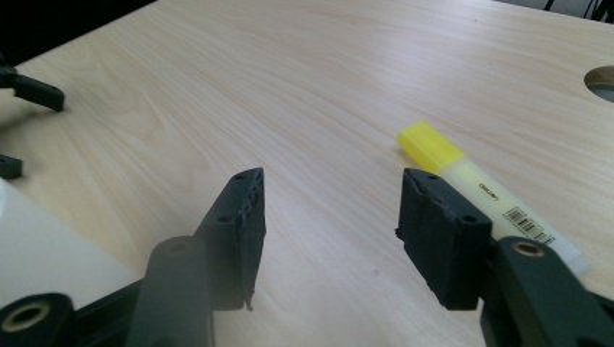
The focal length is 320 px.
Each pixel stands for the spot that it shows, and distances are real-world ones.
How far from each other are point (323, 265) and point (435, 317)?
2.43 inches

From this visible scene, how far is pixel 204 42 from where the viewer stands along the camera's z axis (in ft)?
1.22

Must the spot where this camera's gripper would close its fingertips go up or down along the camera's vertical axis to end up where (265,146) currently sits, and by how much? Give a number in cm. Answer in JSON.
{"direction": "up", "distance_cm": 3.0}

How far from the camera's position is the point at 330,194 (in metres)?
0.21

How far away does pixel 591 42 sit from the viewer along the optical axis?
0.26 meters

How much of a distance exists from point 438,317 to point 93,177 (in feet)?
0.88

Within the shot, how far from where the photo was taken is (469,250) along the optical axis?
7.3 centimetres

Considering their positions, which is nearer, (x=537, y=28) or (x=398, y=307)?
(x=398, y=307)

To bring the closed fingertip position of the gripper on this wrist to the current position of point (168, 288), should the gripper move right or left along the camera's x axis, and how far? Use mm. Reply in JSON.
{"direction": "left", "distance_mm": 33}

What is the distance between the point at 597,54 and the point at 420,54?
0.14 m

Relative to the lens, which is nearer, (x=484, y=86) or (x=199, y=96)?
(x=484, y=86)

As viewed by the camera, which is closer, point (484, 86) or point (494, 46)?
point (484, 86)

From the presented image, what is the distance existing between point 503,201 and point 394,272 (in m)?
0.07

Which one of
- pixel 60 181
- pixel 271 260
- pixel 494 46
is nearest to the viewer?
pixel 271 260

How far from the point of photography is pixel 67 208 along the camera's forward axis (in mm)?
239

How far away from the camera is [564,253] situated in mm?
147

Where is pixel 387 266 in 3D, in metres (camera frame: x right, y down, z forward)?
(0.045, 0.051, 0.172)

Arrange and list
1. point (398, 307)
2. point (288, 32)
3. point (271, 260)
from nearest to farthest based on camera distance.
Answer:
point (398, 307) → point (271, 260) → point (288, 32)

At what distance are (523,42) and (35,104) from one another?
1.629ft

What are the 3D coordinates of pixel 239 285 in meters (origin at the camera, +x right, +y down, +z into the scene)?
(-0.016, 0.027, 0.077)

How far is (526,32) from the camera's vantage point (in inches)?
11.27

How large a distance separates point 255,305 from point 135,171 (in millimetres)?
156

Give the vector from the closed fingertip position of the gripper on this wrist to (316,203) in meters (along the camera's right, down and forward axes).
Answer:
(-0.002, 0.011, 0.093)

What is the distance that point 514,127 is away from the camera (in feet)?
0.72

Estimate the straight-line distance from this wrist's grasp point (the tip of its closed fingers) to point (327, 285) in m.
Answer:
0.08

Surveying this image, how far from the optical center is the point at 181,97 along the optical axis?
1.007 ft

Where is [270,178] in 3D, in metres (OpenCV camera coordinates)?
(-0.025, 0.003, 0.225)
